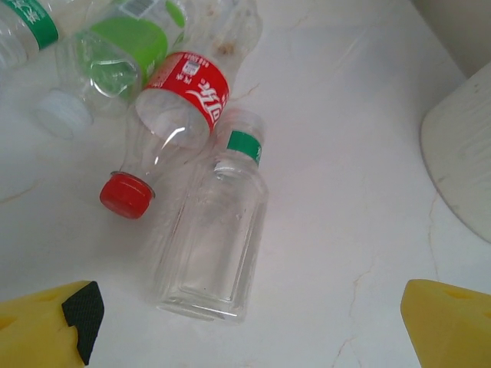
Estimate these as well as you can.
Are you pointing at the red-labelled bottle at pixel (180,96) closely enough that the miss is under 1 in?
No.

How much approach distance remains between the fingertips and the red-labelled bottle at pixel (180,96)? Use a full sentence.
Looking down the gripper's axis, the fingertips are behind the red-labelled bottle at pixel (180,96) by 14.6 cm.

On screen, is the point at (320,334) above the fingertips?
No.

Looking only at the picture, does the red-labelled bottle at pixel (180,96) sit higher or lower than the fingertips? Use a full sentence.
The red-labelled bottle at pixel (180,96) is higher in the picture.

